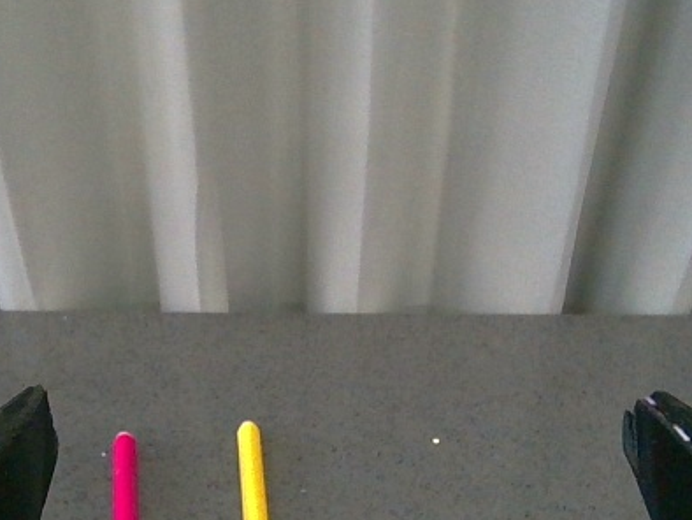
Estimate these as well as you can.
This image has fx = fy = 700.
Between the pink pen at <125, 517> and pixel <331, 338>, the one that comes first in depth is the pink pen at <125, 517>.
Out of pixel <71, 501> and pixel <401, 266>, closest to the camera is pixel <71, 501>.
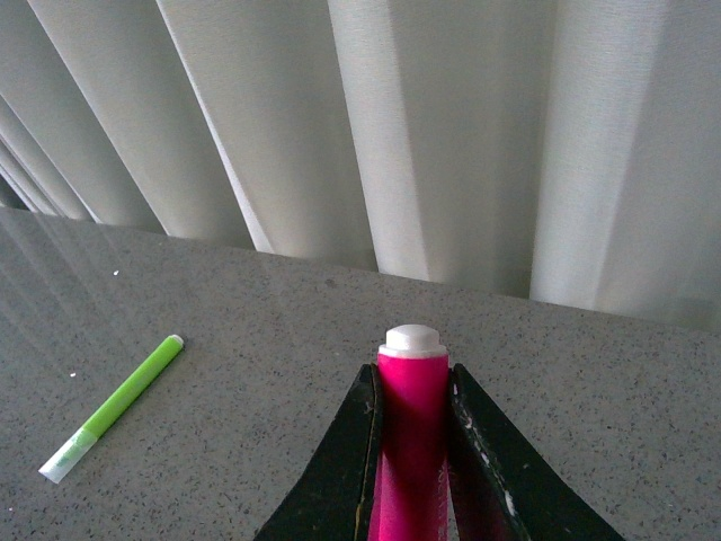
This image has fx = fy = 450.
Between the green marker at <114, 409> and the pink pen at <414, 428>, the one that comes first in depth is the pink pen.
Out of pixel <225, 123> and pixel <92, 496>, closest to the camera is pixel <92, 496>.
